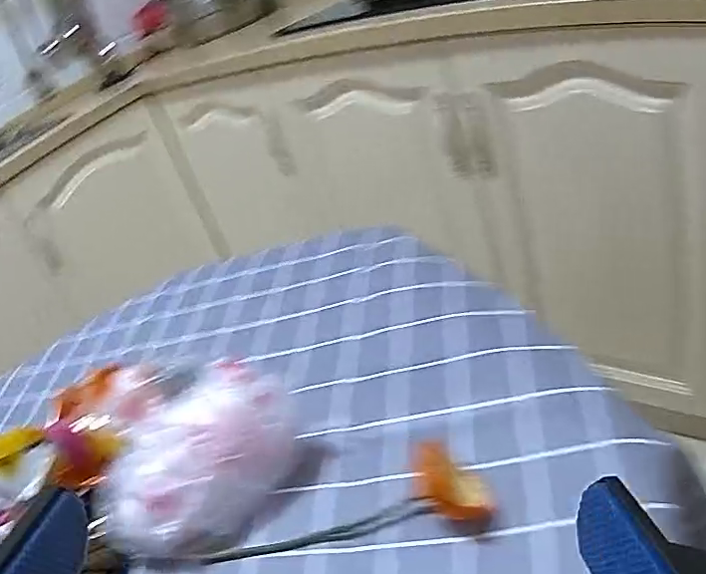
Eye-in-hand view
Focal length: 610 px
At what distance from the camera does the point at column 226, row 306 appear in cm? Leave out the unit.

48.5

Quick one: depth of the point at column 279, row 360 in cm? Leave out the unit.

40.0

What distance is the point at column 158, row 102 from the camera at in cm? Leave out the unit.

138.3

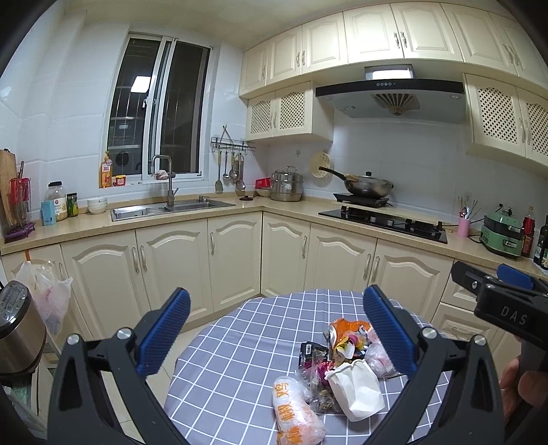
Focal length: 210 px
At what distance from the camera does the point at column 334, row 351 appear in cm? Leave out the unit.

28.3

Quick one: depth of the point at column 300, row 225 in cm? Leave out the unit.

128.8

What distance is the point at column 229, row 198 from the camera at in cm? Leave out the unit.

178.7

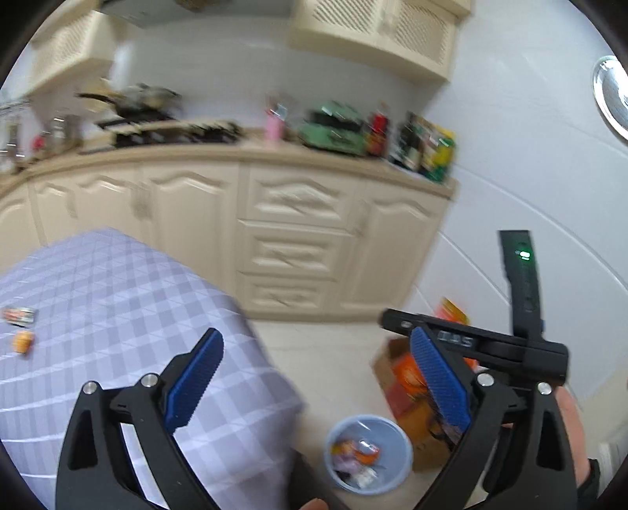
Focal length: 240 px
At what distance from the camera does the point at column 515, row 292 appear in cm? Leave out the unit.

12.4

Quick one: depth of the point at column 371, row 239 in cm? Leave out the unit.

96.0

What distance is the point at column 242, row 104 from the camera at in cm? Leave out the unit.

104.5

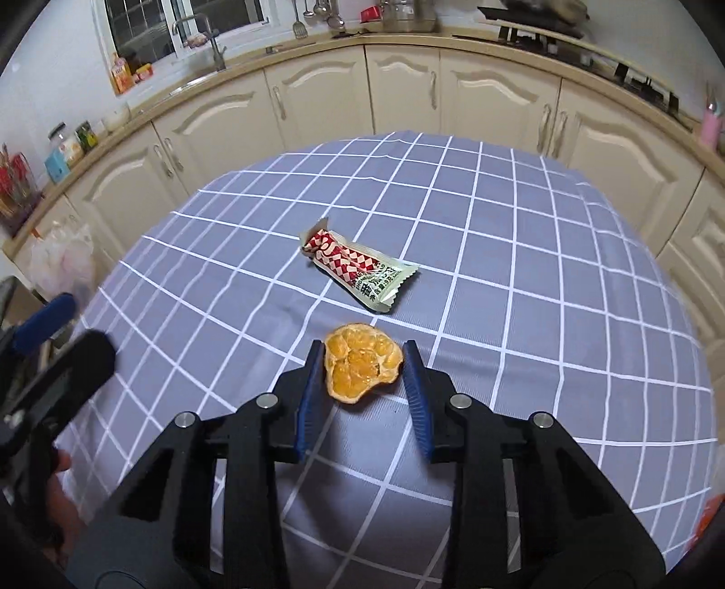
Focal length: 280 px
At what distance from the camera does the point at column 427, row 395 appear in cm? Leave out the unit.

8.6

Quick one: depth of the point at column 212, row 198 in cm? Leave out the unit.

25.1

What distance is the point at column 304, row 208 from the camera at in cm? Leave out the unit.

21.3

